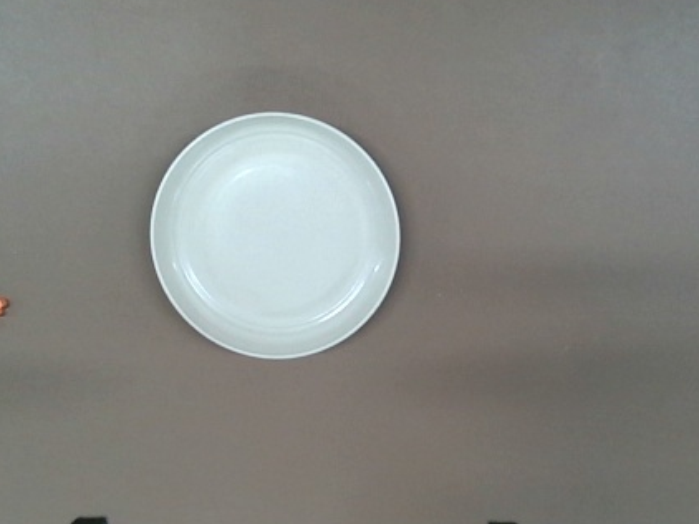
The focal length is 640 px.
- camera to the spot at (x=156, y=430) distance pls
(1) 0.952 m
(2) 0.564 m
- (2) 0.564 m
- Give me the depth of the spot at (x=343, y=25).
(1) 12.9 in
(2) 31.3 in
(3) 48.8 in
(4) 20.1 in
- (4) 20.1 in
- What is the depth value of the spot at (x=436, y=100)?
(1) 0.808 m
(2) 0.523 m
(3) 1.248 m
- (2) 0.523 m
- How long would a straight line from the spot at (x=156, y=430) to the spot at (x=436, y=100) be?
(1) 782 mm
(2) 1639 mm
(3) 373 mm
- (3) 373 mm
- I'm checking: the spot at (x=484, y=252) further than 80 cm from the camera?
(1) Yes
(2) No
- (2) No
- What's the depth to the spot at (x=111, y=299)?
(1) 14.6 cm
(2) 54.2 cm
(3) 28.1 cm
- (2) 54.2 cm
